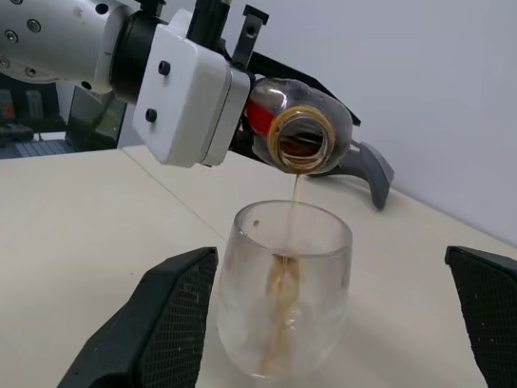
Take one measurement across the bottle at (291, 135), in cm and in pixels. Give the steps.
True size ~ 3.8 cm
Edges: (276, 166), (315, 88)
Apparent size = sqrt((315 - 276)**2 + (166 - 88)**2) = 87 px
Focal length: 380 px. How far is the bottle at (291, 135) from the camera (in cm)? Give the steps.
Distance = focal length * true size / apparent size = 380 * 3.8 / 87 = 16.6 cm
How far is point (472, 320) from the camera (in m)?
0.089
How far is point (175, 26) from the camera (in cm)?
15.8
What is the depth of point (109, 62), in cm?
18.5
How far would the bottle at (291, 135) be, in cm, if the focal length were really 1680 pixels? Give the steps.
Distance = focal length * true size / apparent size = 1680 * 3.8 / 87 = 73.4 cm
